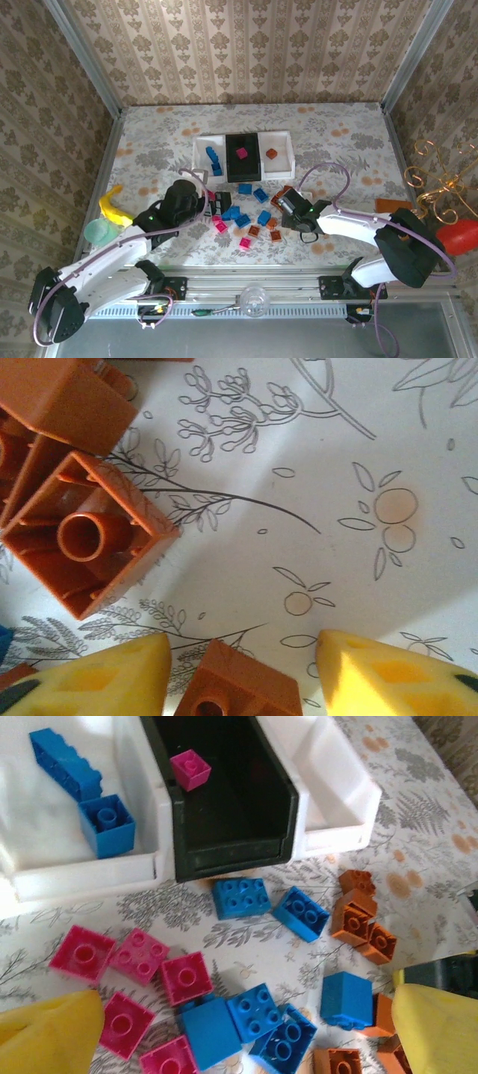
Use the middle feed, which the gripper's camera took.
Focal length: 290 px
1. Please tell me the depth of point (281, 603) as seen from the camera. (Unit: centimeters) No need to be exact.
About 9 cm
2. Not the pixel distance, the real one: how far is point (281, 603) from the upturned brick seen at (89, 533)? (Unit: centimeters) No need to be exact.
About 6 cm
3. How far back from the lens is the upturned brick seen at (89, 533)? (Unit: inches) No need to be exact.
About 3 in
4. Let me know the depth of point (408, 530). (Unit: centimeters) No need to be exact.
About 9 cm
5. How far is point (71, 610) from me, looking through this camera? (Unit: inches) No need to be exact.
About 3 in
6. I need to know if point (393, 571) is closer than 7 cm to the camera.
Nope
